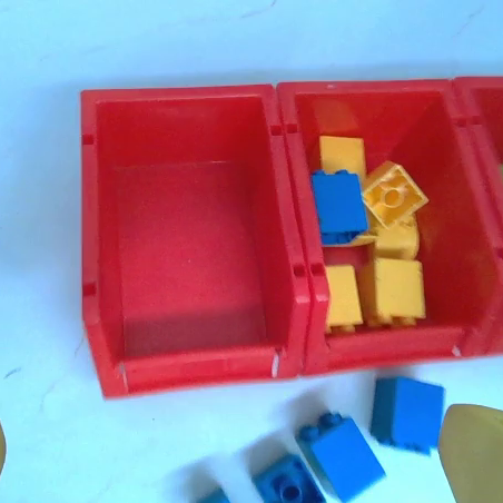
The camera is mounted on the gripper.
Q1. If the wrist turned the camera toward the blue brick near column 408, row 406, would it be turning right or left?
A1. right

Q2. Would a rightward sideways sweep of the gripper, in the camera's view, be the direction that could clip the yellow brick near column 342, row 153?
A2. yes

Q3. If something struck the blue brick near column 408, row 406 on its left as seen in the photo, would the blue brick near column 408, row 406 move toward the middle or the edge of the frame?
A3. the edge

